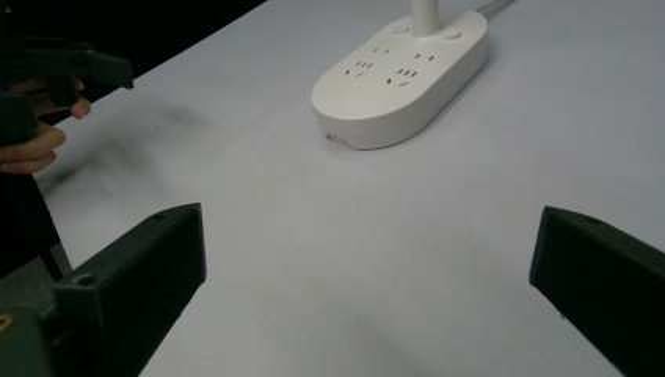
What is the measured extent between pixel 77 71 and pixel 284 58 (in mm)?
212

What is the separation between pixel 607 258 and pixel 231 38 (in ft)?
1.818

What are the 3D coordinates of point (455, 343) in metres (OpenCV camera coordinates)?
(0.058, 0.071, 0.157)

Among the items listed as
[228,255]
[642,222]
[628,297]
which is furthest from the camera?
[228,255]

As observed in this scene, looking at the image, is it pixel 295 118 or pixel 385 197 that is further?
pixel 295 118

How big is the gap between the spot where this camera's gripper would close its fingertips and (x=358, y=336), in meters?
0.089

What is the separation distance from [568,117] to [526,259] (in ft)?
0.385

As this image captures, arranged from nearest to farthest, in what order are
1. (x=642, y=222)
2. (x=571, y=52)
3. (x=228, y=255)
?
(x=642, y=222) < (x=228, y=255) < (x=571, y=52)

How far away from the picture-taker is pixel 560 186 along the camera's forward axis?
0.194 meters

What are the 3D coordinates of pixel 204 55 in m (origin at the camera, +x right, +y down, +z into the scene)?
(-0.189, -0.199, 0.505)

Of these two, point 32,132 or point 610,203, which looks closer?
point 610,203

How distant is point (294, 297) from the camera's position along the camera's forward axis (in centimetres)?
19.6

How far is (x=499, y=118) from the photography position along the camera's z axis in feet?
0.801

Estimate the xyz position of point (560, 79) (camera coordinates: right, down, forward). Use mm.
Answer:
(172, -83, 253)

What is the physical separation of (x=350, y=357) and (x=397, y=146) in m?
0.150

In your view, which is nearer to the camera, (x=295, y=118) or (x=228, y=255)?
(x=228, y=255)

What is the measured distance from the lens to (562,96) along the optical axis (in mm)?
241

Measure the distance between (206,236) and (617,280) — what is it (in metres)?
0.235

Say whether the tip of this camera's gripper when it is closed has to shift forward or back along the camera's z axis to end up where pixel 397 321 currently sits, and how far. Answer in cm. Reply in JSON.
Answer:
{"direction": "forward", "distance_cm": 5.8}

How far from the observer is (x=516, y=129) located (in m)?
0.233

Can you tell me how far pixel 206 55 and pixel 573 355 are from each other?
0.533 metres

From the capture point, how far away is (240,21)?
0.565 m

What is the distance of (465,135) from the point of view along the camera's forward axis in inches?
9.53

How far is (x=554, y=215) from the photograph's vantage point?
0.275ft

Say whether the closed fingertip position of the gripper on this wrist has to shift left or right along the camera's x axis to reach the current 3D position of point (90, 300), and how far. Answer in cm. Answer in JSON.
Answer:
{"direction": "left", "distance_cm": 4.9}

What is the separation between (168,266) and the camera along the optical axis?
0.247 feet

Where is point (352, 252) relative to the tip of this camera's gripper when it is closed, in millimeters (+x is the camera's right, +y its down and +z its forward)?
(4, 29, 93)
